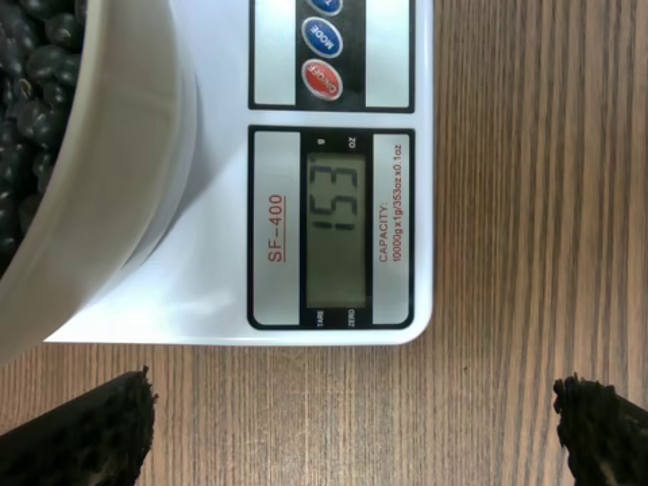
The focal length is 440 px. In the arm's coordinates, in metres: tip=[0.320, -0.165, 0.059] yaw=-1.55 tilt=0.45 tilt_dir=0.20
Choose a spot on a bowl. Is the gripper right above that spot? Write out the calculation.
Bowl: at (49, 282)
Where the gripper would land: (378, 341)
Gap right in the picture ≈ -0.060 m
Gap up in the picture ≈ 0.025 m
Picture right, in the arm's axes = (cos(yaw), sin(yaw)) = (cos(-1.55), sin(-1.55)) = (0.021, -1.000)
Picture up, in the arm's axes = (-sin(yaw), cos(yaw)) = (1.000, 0.021)
Move = gap right × picture right + gap up × picture up = -0.060 × (0.021, -1.000) + 0.025 × (1.000, 0.021) = (0.024, 0.061) m
Goal = tip + move = (0.320, -0.165) + (0.024, 0.061) = (0.344, -0.104) m
Length of the move = √(0.024² + 0.061²) = 0.066 m
Lined up (within 0.02 m)? 0.066 ≥ 0.02, so no
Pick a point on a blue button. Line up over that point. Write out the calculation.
Blue button: at (321, 38)
Where the gripper would land: (378, 341)
Gap right in the picture ≈ -0.021 m
Gap up in the picture ≈ 0.102 m
Picture right, in the arm's axes = (cos(yaw), sin(yaw)) = (cos(-1.55), sin(-1.55)) = (0.021, -1.000)
Picture up, in the arm's axes = (-sin(yaw), cos(yaw)) = (1.000, 0.021)
Move = gap right × picture right + gap up × picture up = -0.021 × (0.021, -1.000) + 0.102 × (1.000, 0.021) = (0.102, 0.023) m
Goal = tip + move = (0.320, -0.165) + (0.102, 0.023) = (0.422, -0.142) m
Length of the move = √(0.102² + 0.023²) = 0.105 m
Lined up before moving (within 0.02 m)? 0.105 ≥ 0.02, so no
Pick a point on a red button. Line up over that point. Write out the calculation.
Red button: at (321, 80)
Where the gripper would land: (378, 341)
Gap right in the picture ≈ -0.020 m
Gap up in the picture ≈ 0.088 m
Picture right, in the arm's axes = (cos(yaw), sin(yaw)) = (cos(-1.55), sin(-1.55)) = (0.021, -1.000)
Picture up, in the arm's axes = (-sin(yaw), cos(yaw)) = (1.000, 0.021)
Move = gap right × picture right + gap up × picture up = -0.020 × (0.021, -1.000) + 0.088 × (1.000, 0.021) = (0.088, 0.022) m
Goal = tip + move = (0.320, -0.165) + (0.088, 0.022) = (0.408, -0.143) m
Length of the move = √(0.088² + 0.022²) = 0.091 m
Lined up before moving (within 0.02 m)? 0.091 ≥ 0.02, so no
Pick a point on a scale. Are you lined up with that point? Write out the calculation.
Scale: at (289, 262)
Where the gripper would land: (378, 341)
Gap right in the picture ≈ -0.030 m
Gap up in the picture ≈ 0.027 m
Picture right, in the arm's axes = (cos(yaw), sin(yaw)) = (cos(-1.55), sin(-1.55)) = (0.021, -1.000)
Picture up, in the arm's axes = (-sin(yaw), cos(yaw)) = (1.000, 0.021)
Move = gap right × picture right + gap up × picture up = -0.030 × (0.021, -1.000) + 0.027 × (1.000, 0.021) = (0.026, 0.031) m
Goal = tip + move = (0.320, -0.165) + (0.026, 0.031) = (0.346, -0.134) m
Length of the move = √(0.026² + 0.031²) = 0.040 m
Lined up (within 0.02 m)? 0.040 ≥ 0.02, so no
